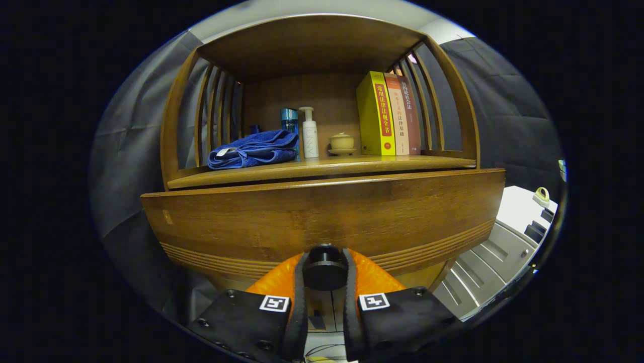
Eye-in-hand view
Operator: Give me the direct distance from the point at (237, 79) to the drawer at pixel (322, 217). In centimetres, please. Just the number.
Robot: 63.4
Operator: From the camera, how far is the drawer at pixel (322, 217) (centimetres)? Just the number.
Robot: 14.3
Operator: Could you figure out which of the point at (310, 124) and the point at (304, 175) is farther away?
Robot: point at (310, 124)
Operator: Is it the case that the point at (332, 284) lies farther from the camera than the point at (382, 120)?
Robot: no
Operator: How far off is the point at (237, 79) from whoever took this picture (centimetres)? Just the number.
Robot: 40.1
Operator: Check whether the distance from the camera to the point at (383, 235) is below 8 centimeters.
Robot: no
Operator: How far away does the point at (307, 129) sit from the point where this was shot (centimetres)? Just the number.
Robot: 46.3
